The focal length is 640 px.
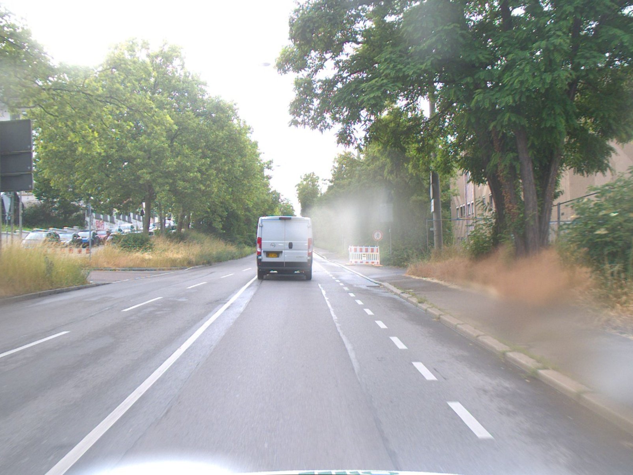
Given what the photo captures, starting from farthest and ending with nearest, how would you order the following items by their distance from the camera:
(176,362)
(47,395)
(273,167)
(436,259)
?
(273,167), (436,259), (176,362), (47,395)

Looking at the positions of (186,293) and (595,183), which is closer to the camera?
(595,183)

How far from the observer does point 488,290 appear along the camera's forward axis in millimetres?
15635

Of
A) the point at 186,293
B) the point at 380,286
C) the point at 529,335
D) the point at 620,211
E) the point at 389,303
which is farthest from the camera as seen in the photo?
the point at 380,286

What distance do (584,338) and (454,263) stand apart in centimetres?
1403

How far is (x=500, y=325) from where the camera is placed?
10284 mm

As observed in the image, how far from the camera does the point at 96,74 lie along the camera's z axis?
1606 cm

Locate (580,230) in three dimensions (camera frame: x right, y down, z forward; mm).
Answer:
(4313, -110, 10423)

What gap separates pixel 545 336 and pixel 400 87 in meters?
10.6

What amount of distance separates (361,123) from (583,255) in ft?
27.4

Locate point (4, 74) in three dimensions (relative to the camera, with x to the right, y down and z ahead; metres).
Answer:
(-7.71, -3.85, 15.77)

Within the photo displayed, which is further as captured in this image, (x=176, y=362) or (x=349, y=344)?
(x=349, y=344)

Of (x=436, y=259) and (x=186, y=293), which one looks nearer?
(x=186, y=293)

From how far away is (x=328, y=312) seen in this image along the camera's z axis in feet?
42.3

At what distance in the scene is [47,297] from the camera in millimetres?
17536

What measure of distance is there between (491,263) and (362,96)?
19.2 ft

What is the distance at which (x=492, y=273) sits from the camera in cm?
1597

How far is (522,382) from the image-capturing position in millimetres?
6812

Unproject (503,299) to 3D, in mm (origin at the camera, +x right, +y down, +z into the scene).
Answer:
(3992, 1256, 13616)

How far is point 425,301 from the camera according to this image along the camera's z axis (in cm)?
1438

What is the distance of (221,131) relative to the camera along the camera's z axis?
3975 centimetres

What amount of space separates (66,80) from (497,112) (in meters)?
10.7

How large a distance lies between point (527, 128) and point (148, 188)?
31.3m
